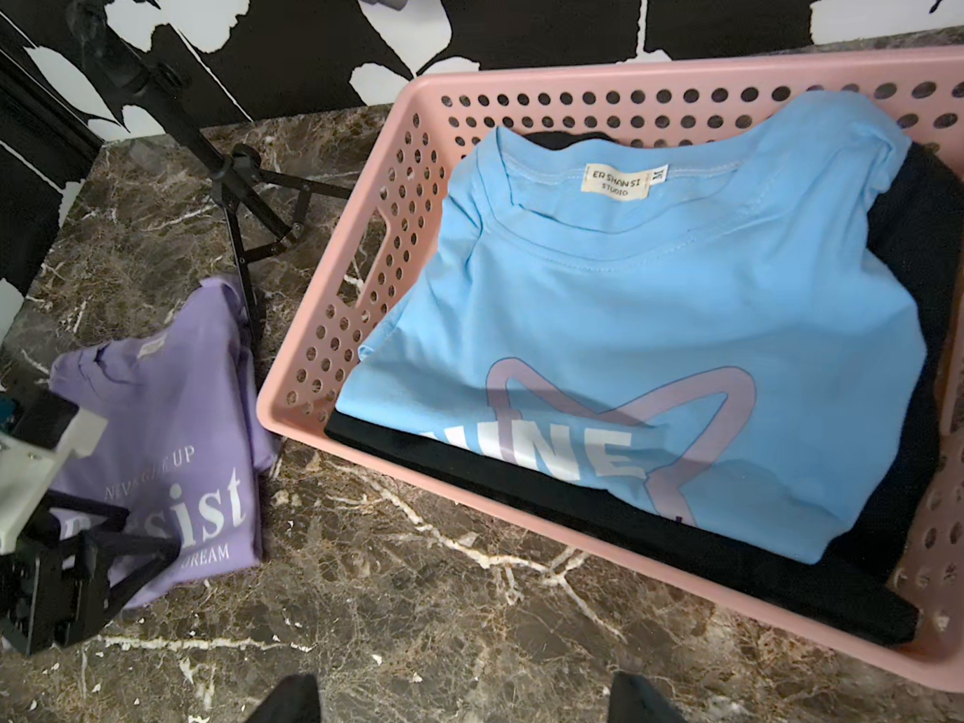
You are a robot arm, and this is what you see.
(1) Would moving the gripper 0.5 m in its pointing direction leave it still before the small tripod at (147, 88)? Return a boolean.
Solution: false
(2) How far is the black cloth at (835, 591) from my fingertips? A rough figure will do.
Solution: 0.16 m
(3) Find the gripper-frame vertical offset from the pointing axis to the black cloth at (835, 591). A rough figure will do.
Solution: down 0.04 m
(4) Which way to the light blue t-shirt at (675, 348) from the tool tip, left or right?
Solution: right
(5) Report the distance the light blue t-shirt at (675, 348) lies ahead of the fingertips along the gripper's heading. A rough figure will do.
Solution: 0.17 m
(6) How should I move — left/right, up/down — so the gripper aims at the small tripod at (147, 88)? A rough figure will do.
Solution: left 0.20 m, up 0.13 m
